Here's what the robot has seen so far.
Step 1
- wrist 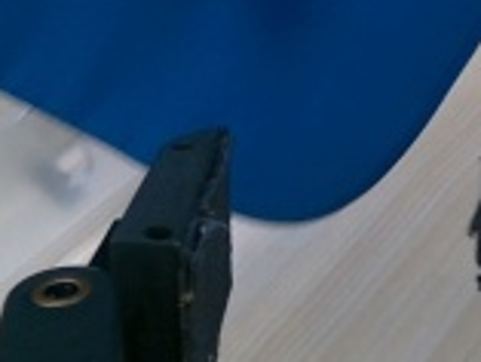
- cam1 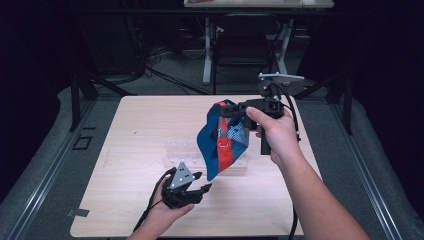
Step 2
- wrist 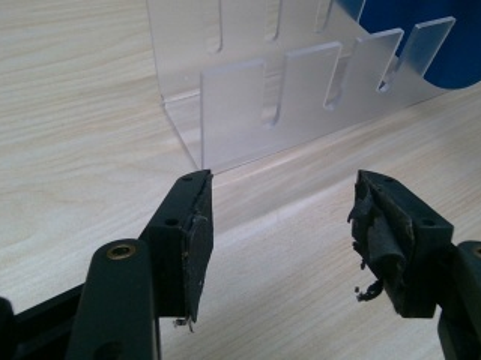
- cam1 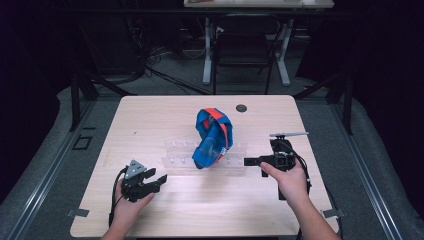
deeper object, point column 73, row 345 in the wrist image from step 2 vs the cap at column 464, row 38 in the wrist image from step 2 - The cap at column 464, row 38 in the wrist image from step 2
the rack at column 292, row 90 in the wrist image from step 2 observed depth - 15cm
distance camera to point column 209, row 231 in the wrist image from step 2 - 10cm
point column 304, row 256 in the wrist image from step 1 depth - 23cm
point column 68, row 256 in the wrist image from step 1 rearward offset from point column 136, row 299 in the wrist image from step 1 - 16cm
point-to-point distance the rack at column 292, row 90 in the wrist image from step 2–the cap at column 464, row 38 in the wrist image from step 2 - 10cm
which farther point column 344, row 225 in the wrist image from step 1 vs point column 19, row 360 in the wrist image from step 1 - Point column 344, row 225 in the wrist image from step 1
